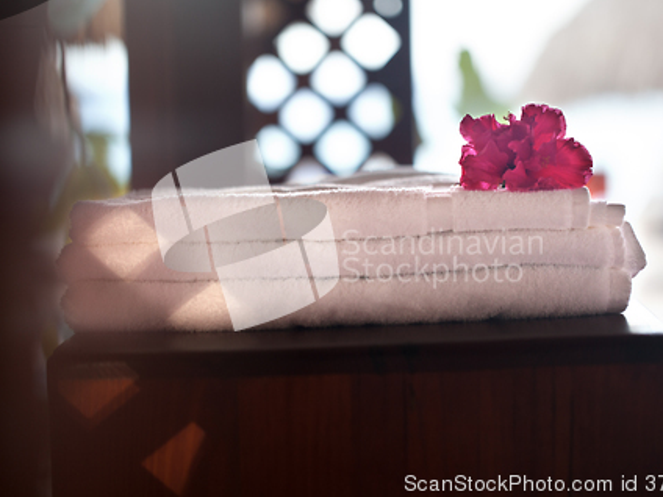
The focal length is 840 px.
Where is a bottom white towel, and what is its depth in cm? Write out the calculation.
Location: (358, 299)
Endpoints: (68, 308), (626, 289)
Size in pixels = √((626 − 68)² + (308 − 289)²) = 558 px
Real size ≈ 35.7 cm
Depth = focal length × real size ÷ size in pixels = 840 × 35.7 ÷ 558 = 53.7 cm
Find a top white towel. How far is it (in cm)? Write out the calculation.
Location: (366, 208)
Endpoints: (75, 213), (619, 208)
Size in pixels = √((619 − 75)² + (213 − 208)²) = 544 px
Real size ≈ 34.6 cm
Depth = focal length × real size ÷ size in pixels = 840 × 34.6 ÷ 544 = 53.4 cm
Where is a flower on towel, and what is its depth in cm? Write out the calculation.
Location: (523, 152)
Endpoints: (462, 149), (591, 158)
Size in pixels = √((591 − 462)² + (158 − 149)²) = 129 px
Real size ≈ 8.6 cm
Depth = focal length × real size ÷ size in pixels = 840 × 8.6 ÷ 129 = 56.0 cm
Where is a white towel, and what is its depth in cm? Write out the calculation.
Location: (368, 252)
Endpoints: (58, 266), (640, 247)
Size in pixels = √((640 − 58)² + (266 − 247)²) = 582 px
Real size ≈ 37.1 cm
Depth = focal length × real size ÷ size in pixels = 840 × 37.1 ÷ 582 = 53.5 cm
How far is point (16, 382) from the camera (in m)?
0.576
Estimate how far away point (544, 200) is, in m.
0.534
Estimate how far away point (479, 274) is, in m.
0.534
